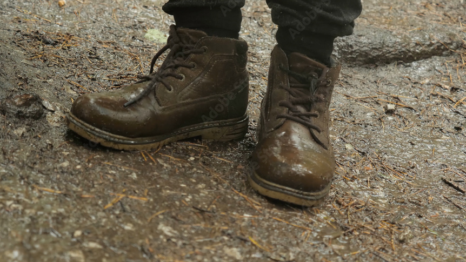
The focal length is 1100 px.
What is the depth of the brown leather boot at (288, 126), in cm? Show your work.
Edges: (311, 58), (284, 202)
Physical size ≈ 21.4 cm
Apparent size = √((311 − 284)² + (202 − 58)²) = 147 px
Depth = focal length × physical size ÷ apparent size = 1100 × 21.4 ÷ 147 = 160.1 cm
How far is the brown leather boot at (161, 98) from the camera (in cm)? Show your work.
Edges: (66, 116), (248, 95)
Physical size ≈ 27.2 cm
Apparent size = √((248 − 66)² + (116 − 95)²) = 183 px
Depth = focal length × physical size ÷ apparent size = 1100 × 27.2 ÷ 183 = 163.5 cm
